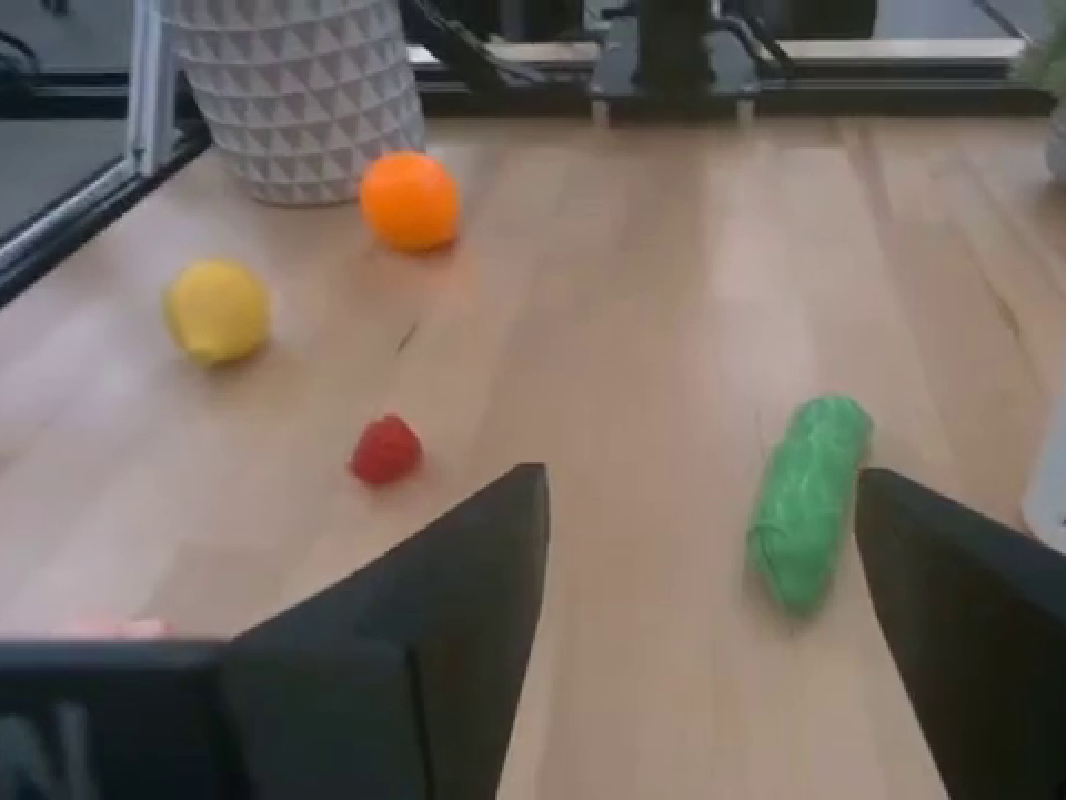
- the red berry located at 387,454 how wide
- 2.7 centimeters wide.
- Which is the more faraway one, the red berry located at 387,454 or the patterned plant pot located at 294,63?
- The patterned plant pot is more distant.
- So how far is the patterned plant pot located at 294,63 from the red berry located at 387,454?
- The distance is about 26.4 centimeters.
